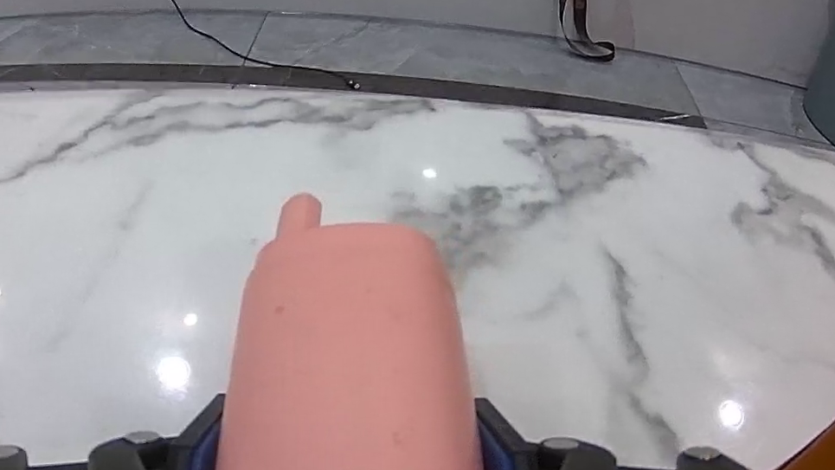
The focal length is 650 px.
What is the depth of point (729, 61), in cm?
108.1
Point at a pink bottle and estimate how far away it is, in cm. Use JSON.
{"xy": [352, 377], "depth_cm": 10.6}
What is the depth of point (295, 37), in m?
1.084
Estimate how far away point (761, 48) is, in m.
1.044
